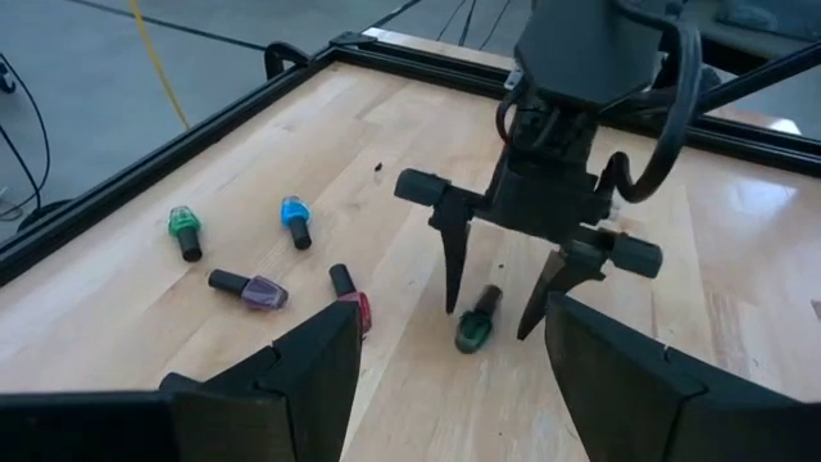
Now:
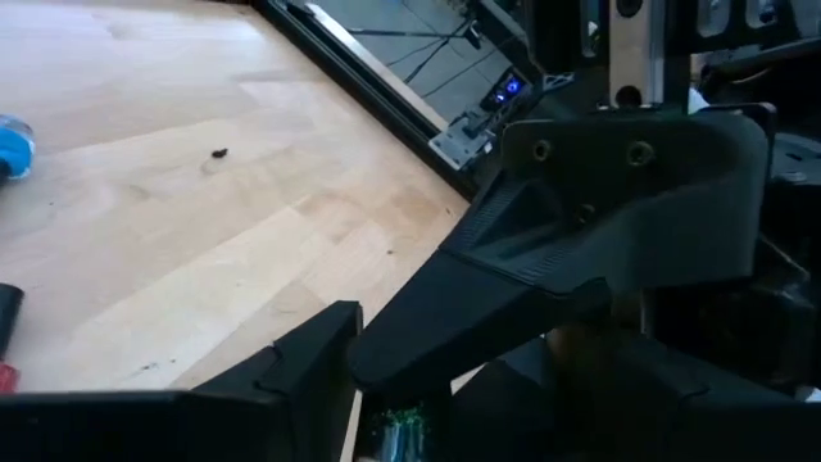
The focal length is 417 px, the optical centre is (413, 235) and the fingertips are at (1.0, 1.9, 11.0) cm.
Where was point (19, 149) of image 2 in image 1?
[301, 209]
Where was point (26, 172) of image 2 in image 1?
[309, 218]
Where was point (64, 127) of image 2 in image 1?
[304, 191]
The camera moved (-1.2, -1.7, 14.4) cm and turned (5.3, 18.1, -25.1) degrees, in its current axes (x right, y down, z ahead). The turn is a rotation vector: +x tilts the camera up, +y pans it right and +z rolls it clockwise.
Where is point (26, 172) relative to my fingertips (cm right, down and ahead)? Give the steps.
Match in image 1: (309, 218)
Lens distortion: small
Without the rotation = (309, 218) rotated by (-5.3, -18.1, 25.1) degrees = (169, 177)
Disparity in x = 169 - 26 = 143 px
Pixels from centre = 169 - 413 = -244 px
Depth = (focal length * move right - pixels from centre * move ahead) / disparity = (417 * (-1.2) - (-244) * 14.4) / 143 = (-500.4 - (-3513.6)) / 143 = 3013.2 / 143 = 21.1 cm
Right of the camera ≈ -19.9 cm
Down from the camera ≈ -3.2 cm
Offset = (right, down, depth) - fingertips = (-19.9, -3.2, 21.1) - (1.0, 1.9, 11.0) = (-20.9, -5.1, 10.1) cm
If I closed now, would that point be between the fingertips? no
